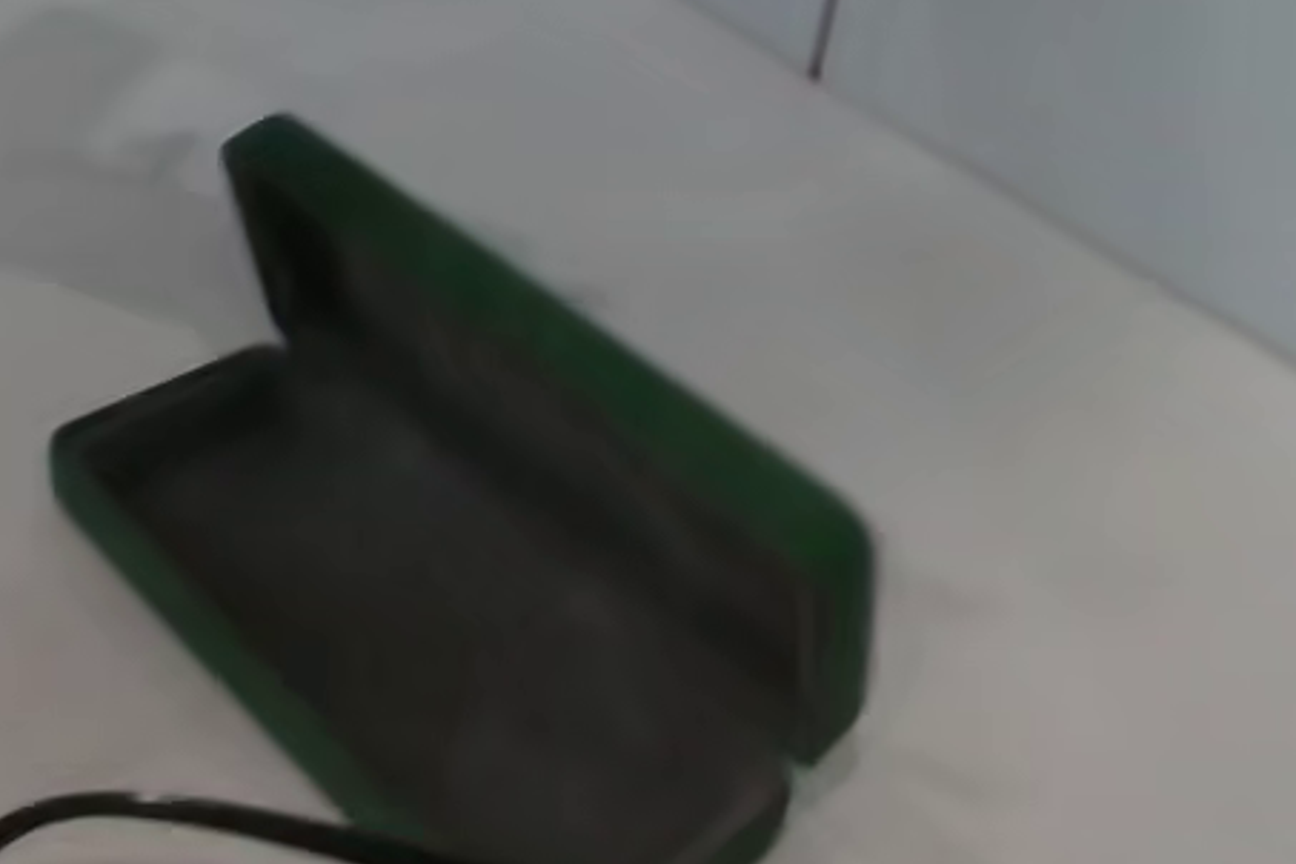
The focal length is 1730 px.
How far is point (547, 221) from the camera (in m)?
0.452
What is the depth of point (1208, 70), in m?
0.418
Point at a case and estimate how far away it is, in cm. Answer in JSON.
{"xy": [459, 570], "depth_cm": 33.5}
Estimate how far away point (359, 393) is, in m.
0.367
